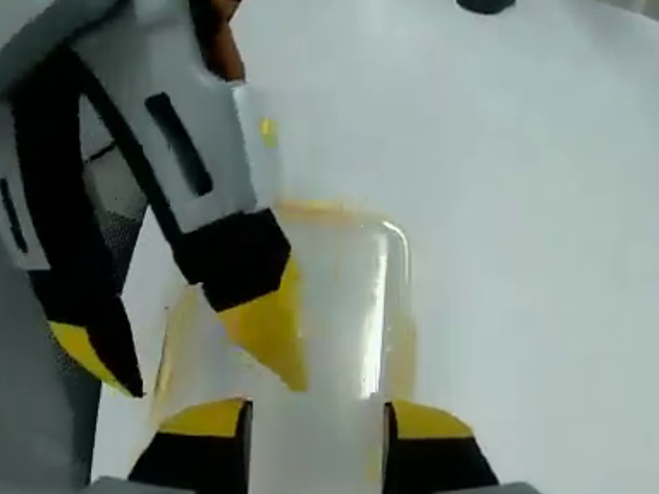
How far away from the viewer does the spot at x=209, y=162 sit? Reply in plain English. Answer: The z-distance from the camera to the spot at x=209, y=162 is 8 centimetres.
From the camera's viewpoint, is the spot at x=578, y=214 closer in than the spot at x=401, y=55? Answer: yes
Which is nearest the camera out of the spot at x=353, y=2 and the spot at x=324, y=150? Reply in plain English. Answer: The nearer to the camera, of the spot at x=353, y=2 and the spot at x=324, y=150, is the spot at x=324, y=150.
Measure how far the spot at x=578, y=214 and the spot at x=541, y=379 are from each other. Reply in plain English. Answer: The distance from the spot at x=578, y=214 to the spot at x=541, y=379 is 13 centimetres.
